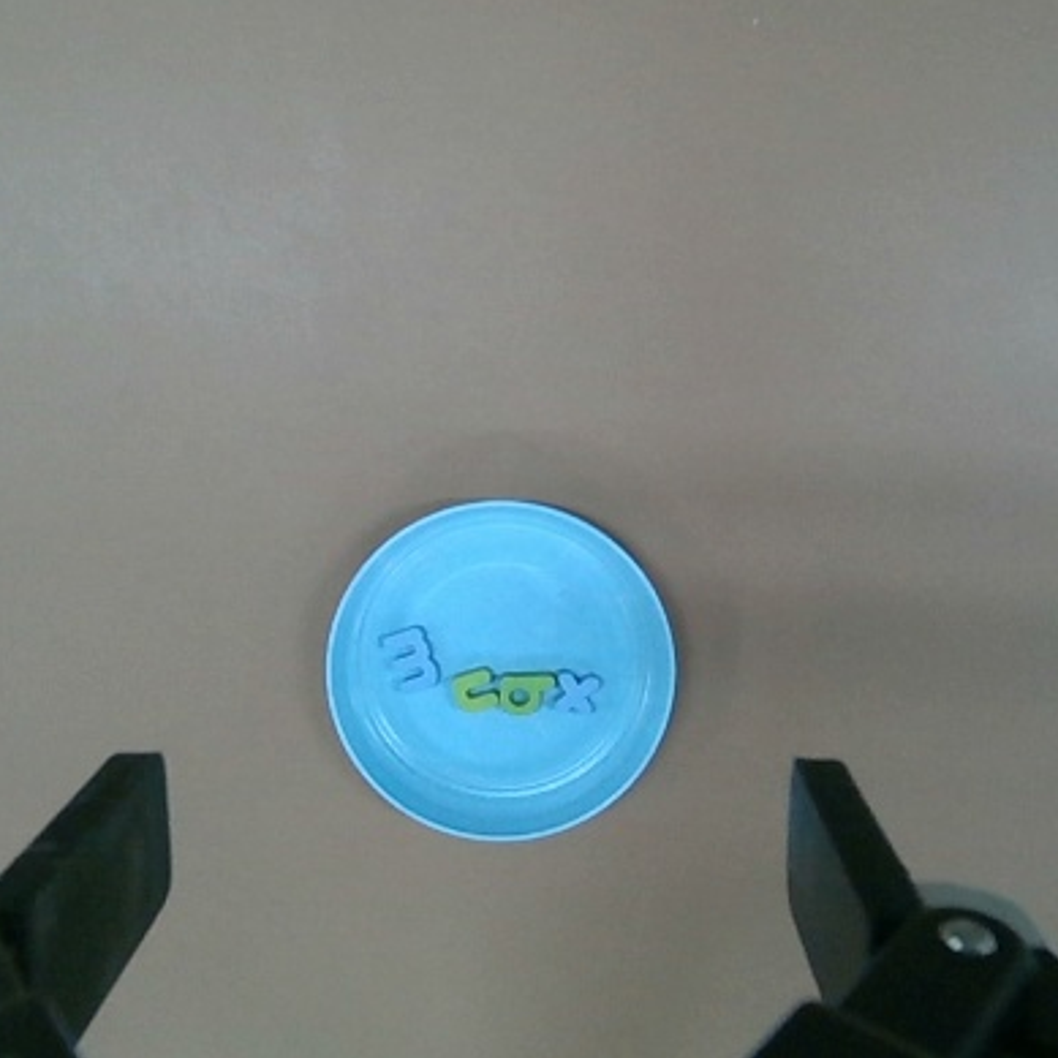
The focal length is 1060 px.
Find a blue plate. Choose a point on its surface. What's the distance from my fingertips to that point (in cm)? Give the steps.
Where the fingertips would meet: pixel (478, 818), depth ≈ 16.4 cm
Blue plate: pixel (504, 765), depth ≈ 62.5 cm
Forward = object depth - fingertip depth = 62.5 - 16.4 = 46.1 cm
Right of the fingertips ≈ -1.3 cm
Down from the fingertips ≈ 14.3 cm
Straight-line distance = sqrt(forward^2 + right^2 + down^2) = sqrt(46.1^2 + (-1.3)^2 + 14.3^2) = 48.3 cm
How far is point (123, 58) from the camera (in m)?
0.60
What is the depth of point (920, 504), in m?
0.62
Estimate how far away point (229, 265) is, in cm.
60.9
